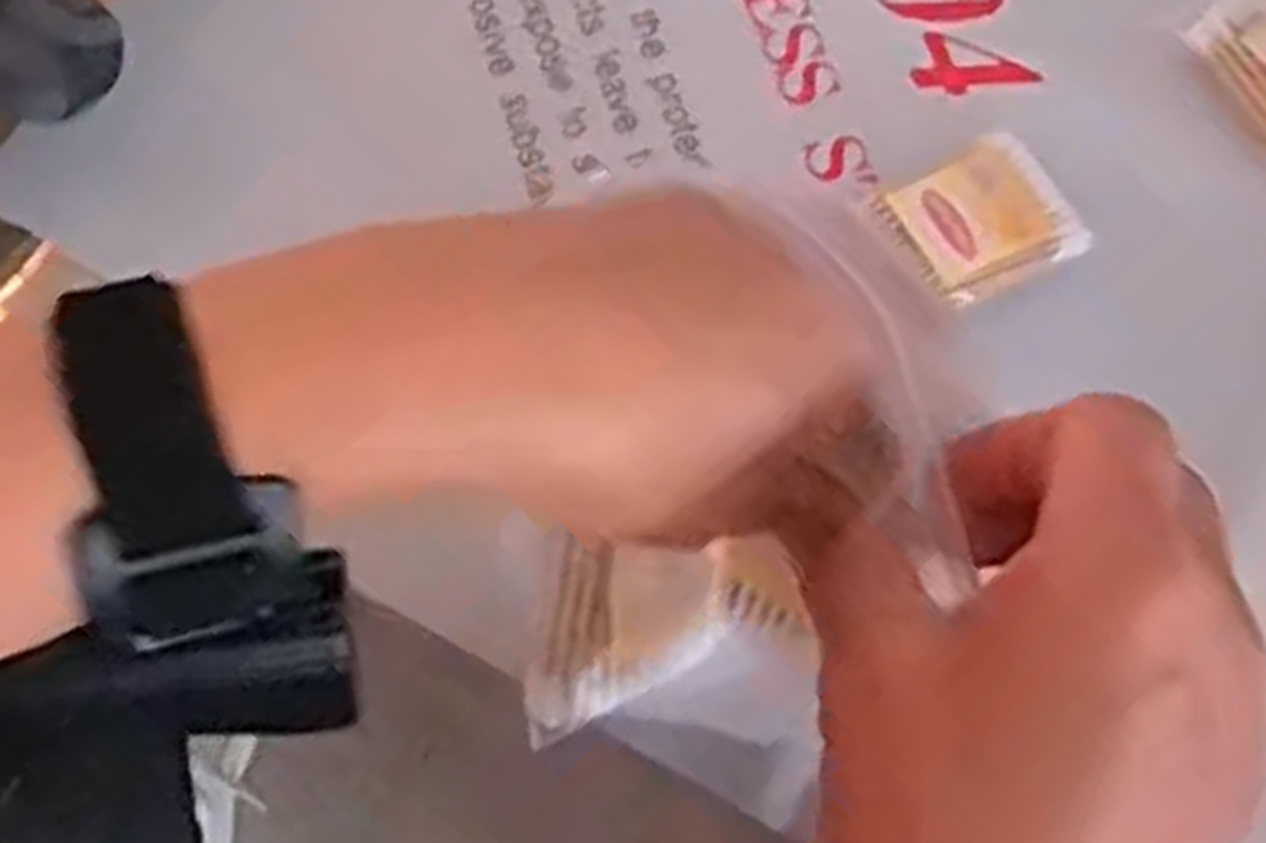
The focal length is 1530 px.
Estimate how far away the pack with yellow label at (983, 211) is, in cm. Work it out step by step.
Opposite edges: (909, 260), (1056, 184)
Actual size ≈ 5.7 cm
Size in the image = sqrt((1056 - 909)^2 + (260 - 184)^2) = 165 px
Depth = focal length * actual size / size in the image = 1530 * 5.7 / 165 = 52.9 cm
